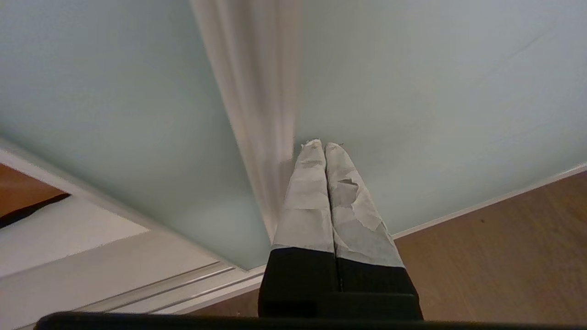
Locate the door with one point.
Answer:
(412, 92)

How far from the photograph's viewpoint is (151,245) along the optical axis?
0.851 metres

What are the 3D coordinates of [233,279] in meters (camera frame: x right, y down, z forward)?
(-0.183, 0.330, 0.847)

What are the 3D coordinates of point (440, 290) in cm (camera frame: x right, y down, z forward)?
(49.4, 43.2, 100.4)

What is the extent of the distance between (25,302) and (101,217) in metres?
0.604

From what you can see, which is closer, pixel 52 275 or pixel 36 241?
pixel 36 241

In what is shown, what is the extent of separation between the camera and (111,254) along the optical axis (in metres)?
0.829

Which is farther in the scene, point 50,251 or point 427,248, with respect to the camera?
point 427,248

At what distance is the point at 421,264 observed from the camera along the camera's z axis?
1049 mm

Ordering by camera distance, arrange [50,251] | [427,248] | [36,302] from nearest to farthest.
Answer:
[50,251], [36,302], [427,248]

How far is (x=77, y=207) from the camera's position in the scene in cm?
43.6

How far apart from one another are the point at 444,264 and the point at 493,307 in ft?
0.643

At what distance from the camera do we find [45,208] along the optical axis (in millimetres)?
436

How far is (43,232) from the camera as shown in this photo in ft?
1.369

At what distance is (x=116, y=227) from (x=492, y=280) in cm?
117.9

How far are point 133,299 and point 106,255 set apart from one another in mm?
151

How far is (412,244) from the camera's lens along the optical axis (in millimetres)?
1088

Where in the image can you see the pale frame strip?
(257, 115)

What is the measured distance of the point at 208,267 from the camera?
0.848 meters
